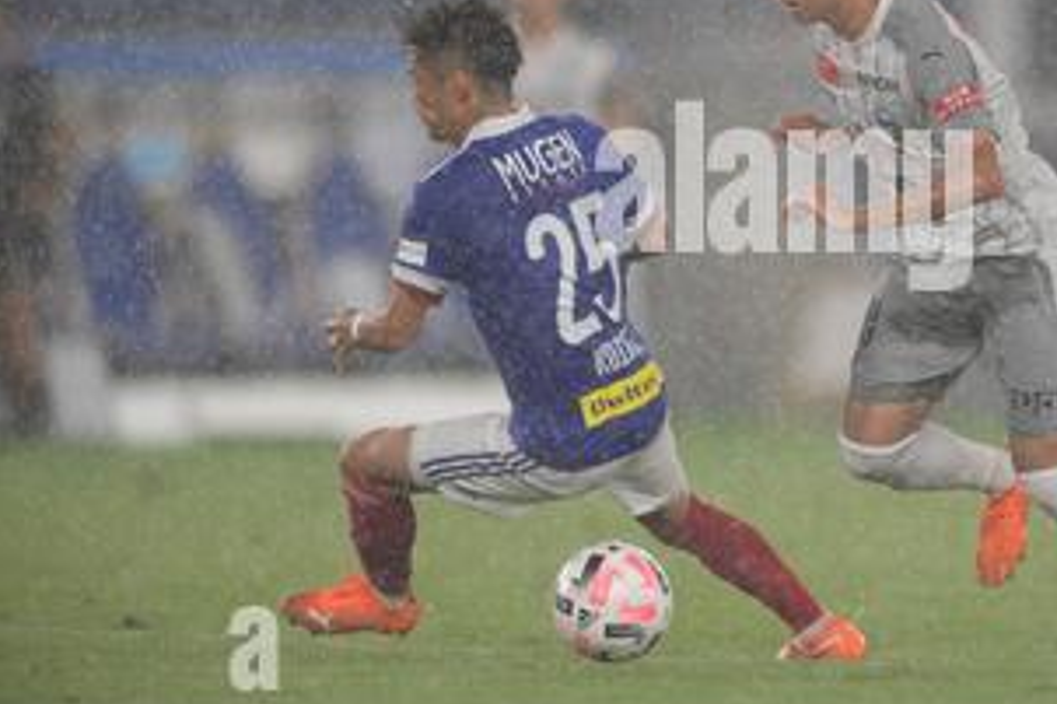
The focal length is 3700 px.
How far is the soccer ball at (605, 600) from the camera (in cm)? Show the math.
Edges: (552, 600), (673, 600)
True span ~ 30.2 cm
Span in the image = 673 - 552 = 121 px
Depth = focal length * true span / span in the image = 3700 * 30.2 / 121 = 923.5 cm
